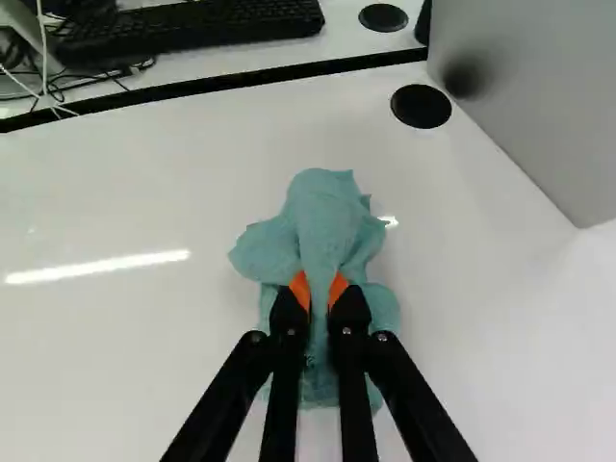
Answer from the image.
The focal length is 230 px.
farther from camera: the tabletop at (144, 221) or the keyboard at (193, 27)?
keyboard
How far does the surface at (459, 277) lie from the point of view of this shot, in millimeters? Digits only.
247
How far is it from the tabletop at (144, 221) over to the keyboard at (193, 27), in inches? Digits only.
13.0
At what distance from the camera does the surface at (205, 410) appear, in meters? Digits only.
0.089
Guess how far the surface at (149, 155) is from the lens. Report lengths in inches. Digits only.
12.2
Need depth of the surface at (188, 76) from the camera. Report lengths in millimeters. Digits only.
362
